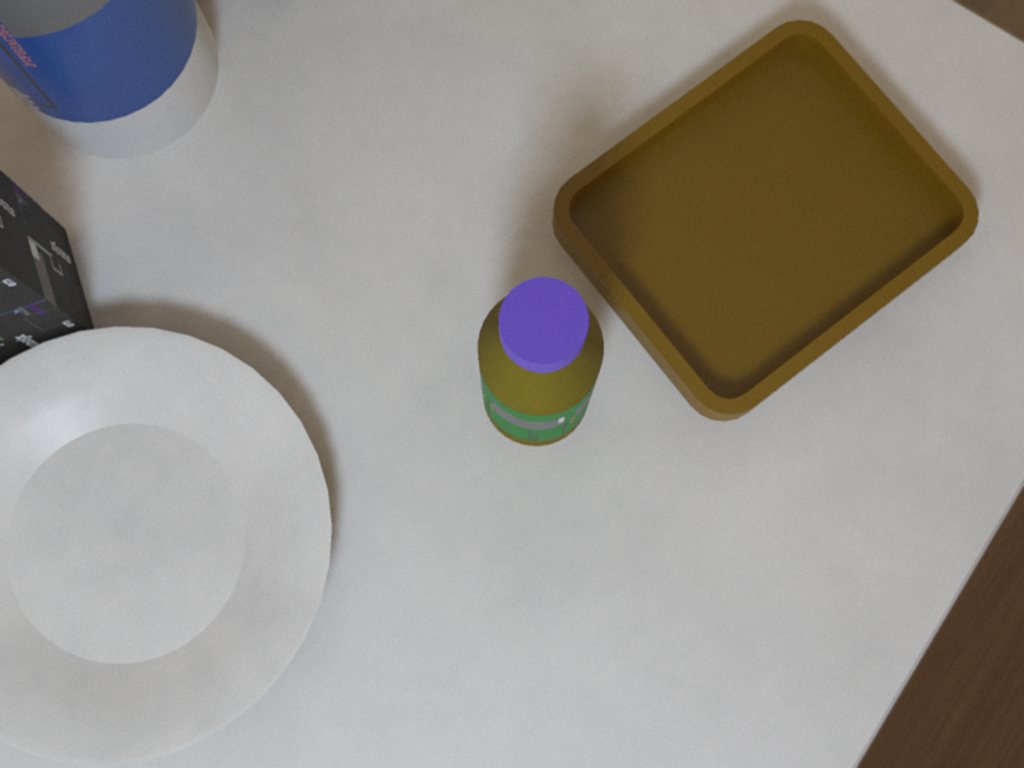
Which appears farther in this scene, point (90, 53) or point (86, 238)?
point (86, 238)

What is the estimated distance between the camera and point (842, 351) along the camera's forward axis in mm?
537

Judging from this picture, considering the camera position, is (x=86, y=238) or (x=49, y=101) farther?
(x=86, y=238)

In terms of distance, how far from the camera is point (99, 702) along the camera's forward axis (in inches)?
19.53

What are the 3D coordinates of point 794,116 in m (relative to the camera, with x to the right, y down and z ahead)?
(0.128, -0.122, 0.556)

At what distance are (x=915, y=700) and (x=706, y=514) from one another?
538 mm

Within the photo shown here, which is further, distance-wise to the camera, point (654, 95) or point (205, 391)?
point (654, 95)

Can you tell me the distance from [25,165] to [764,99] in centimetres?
33.7

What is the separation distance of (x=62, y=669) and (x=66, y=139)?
230mm

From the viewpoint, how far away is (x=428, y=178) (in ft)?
1.81

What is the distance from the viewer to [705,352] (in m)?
0.53

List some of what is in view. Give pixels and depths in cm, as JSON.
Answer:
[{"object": "plate", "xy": [148, 543], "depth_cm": 51.6}, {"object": "tray", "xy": [762, 218], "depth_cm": 54.6}]

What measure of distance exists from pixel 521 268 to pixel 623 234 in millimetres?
48

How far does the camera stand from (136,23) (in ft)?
1.53

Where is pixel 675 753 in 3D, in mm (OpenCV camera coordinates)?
(67, 152, 503)

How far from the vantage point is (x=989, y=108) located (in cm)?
56.0

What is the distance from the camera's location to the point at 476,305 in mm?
541

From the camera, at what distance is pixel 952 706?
2.904 ft
